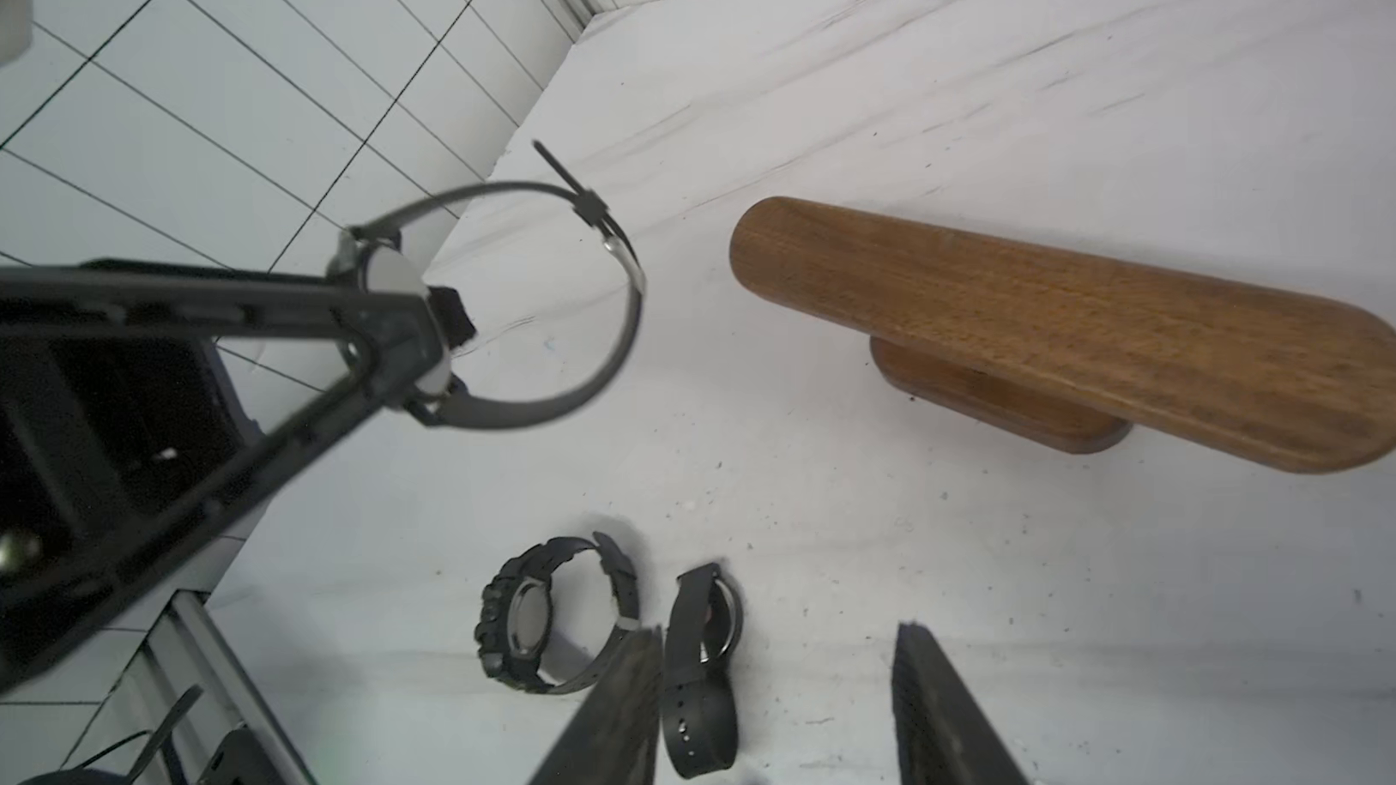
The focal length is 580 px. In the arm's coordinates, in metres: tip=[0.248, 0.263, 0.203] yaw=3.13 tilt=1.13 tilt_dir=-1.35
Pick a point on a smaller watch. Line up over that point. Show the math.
Smaller watch: pixel (518, 613)
Going straight down, the gripper lands at: (984, 725)
Error right in the picture ~ -0.231 m
Error up in the picture ~ 0.049 m
Picture right, in the arm's axes = (cos(yaw), sin(yaw)) = (cos(3.13), sin(3.13)) = (-1.000, 0.012)
Picture up, in the arm's axes = (-sin(yaw), cos(yaw)) = (-0.012, -1.000)
Move = error right * picture right + error up * picture up = -0.231 * (-1.000, 0.012) + 0.049 * (-0.012, -1.000) = (0.230, -0.052) m
Goal = tip + move = (0.248, 0.263) + (0.230, -0.052) = (0.478, 0.211) m
Length of the move = sqrt(0.230**2 + (-0.052)**2) = 0.236 m
Lined up before moving (within 0.02 m)? 0.236 >= 0.02, so no
